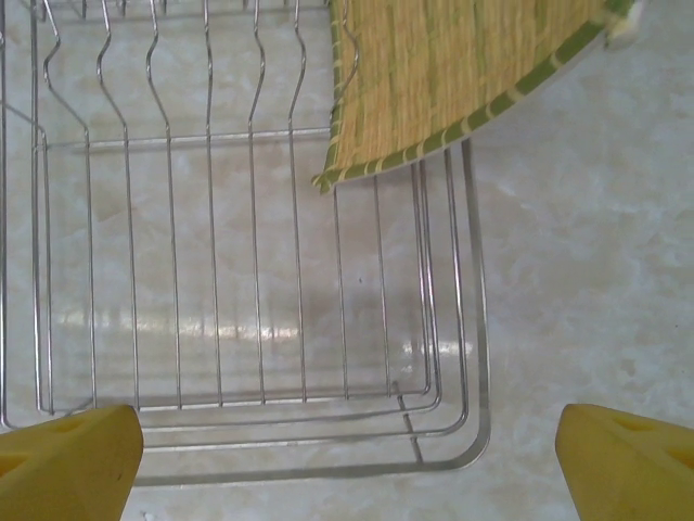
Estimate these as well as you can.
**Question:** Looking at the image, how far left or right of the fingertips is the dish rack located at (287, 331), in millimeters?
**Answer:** My estimate is 45 millimeters to the left.

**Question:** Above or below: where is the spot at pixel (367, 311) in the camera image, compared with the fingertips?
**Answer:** The spot at pixel (367, 311) appears above the fingertips in the camera image.

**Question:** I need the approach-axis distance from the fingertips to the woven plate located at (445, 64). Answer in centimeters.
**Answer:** 16.8 centimeters in the pointing direction.

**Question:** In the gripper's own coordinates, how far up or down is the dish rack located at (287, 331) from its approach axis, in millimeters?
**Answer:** The gripper's vertical error to the dish rack located at (287, 331), expressed in its own frame, is 116 millimeters down.

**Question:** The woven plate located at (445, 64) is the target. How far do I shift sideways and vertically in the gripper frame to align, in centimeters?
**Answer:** Move 5.0 centimeters to the right and 7.0 centimeters up.

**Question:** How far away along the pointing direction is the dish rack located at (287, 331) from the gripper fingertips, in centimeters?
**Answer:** 20.5 centimeters in the pointing direction.

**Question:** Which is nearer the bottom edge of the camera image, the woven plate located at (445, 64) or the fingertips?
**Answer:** The fingertips are closer to the bottom edge than the woven plate located at (445, 64).

